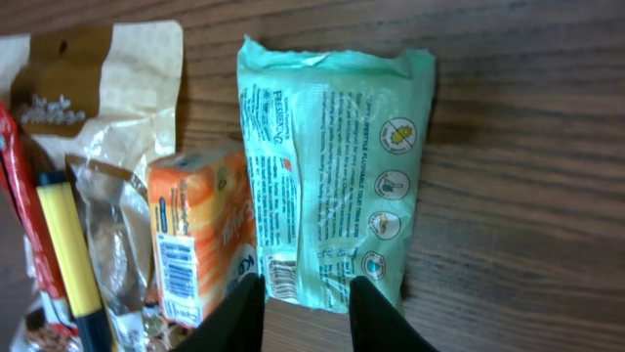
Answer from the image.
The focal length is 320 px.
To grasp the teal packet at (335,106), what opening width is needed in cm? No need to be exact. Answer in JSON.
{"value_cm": 7}

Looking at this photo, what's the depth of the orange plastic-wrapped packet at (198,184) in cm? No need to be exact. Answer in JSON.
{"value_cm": 11}

